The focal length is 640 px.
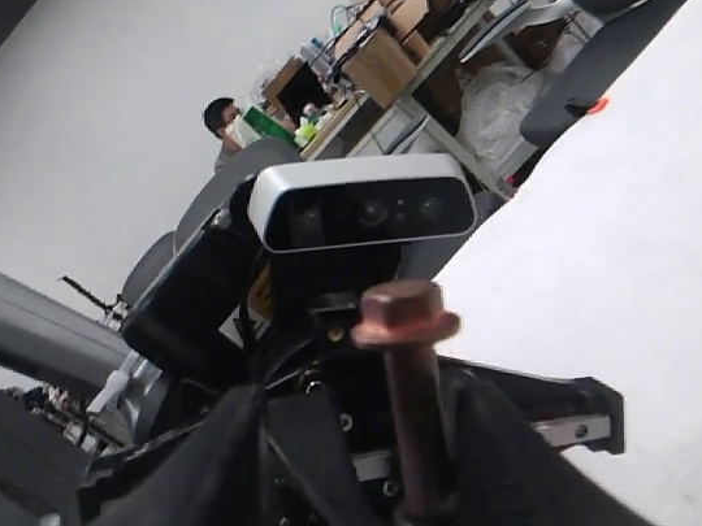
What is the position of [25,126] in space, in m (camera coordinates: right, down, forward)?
(-1.480, -0.622, 2.897)

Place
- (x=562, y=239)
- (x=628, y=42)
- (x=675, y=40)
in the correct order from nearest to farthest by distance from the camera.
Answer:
1. (x=562, y=239)
2. (x=675, y=40)
3. (x=628, y=42)

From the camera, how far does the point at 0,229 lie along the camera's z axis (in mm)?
2976

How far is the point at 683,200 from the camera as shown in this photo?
41.6 cm

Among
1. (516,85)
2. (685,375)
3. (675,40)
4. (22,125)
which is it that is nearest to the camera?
(685,375)

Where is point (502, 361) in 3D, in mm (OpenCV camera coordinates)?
(107, 70, 454)

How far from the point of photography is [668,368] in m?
0.339

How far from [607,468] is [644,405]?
0.038 meters

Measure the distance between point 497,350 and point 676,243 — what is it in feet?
0.463

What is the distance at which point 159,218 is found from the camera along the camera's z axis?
3.055m

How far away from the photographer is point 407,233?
7.15 inches

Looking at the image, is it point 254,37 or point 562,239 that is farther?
point 254,37

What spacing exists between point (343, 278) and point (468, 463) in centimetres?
11.3

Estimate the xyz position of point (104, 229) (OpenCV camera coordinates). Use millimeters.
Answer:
(-1172, -162, 3040)

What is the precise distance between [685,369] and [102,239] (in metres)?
3.044

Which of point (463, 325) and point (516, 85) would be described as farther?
point (516, 85)

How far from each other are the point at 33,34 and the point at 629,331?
3093mm

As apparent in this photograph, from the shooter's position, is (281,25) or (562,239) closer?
(562,239)

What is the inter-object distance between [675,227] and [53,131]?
9.896ft

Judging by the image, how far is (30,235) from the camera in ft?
9.839

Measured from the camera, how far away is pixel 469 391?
104mm

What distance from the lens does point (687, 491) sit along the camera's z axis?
288mm

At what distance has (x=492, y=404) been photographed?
9.9 cm
